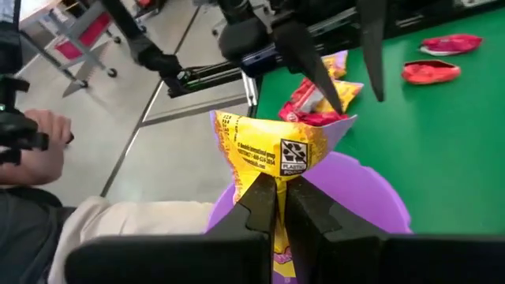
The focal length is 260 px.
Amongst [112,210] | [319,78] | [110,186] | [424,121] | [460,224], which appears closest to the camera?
[319,78]

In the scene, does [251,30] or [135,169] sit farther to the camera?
[135,169]

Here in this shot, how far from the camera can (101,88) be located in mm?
3192

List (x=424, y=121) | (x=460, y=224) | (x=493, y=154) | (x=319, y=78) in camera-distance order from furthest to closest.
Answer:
(x=424, y=121) → (x=493, y=154) → (x=460, y=224) → (x=319, y=78)

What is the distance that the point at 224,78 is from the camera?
64.1 cm

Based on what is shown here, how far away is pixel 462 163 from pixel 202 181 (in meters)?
1.351

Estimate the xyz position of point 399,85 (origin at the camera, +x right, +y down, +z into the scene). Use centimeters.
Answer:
(24.4, -9.2, 42.2)

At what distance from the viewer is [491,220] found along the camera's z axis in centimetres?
26.6

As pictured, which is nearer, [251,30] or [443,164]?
[251,30]

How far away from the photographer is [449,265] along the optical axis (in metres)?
0.035

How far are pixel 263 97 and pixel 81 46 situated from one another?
130.32 inches

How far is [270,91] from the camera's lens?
548 mm

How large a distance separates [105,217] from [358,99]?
0.656m

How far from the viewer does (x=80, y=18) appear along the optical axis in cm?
309.7

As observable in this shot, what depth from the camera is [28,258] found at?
0.570m

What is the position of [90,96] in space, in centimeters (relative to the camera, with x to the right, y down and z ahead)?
(-201.4, -54.5, 317.0)

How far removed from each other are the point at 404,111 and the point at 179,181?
4.707 ft

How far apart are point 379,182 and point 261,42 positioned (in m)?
0.152

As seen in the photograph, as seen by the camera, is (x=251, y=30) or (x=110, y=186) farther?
(x=110, y=186)

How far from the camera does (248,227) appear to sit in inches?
2.40

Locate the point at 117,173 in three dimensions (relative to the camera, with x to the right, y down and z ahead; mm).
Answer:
(-1008, 253, 1919)

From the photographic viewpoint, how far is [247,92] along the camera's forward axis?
0.550 m

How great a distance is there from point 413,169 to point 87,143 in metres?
2.748
